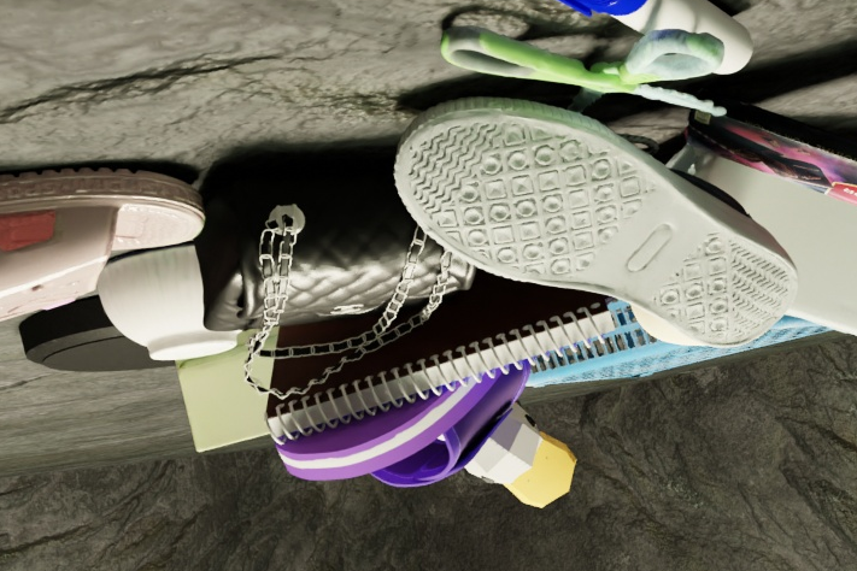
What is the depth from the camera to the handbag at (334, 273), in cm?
60.5
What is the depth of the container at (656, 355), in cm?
116.0
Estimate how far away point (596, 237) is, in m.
0.524
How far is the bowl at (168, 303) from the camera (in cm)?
75.5
